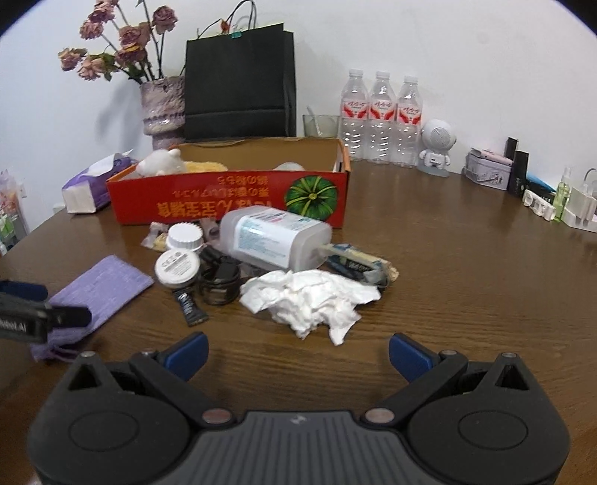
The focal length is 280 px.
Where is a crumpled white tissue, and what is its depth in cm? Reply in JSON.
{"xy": [310, 299], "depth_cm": 18.5}
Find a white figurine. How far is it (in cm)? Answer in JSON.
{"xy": [438, 149], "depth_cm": 53.6}
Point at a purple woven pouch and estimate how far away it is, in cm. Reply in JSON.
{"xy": [99, 289], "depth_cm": 22.4}
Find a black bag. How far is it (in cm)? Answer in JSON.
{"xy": [239, 82], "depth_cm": 49.3}
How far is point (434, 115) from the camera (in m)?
0.541
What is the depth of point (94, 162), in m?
0.778
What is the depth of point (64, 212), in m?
0.434
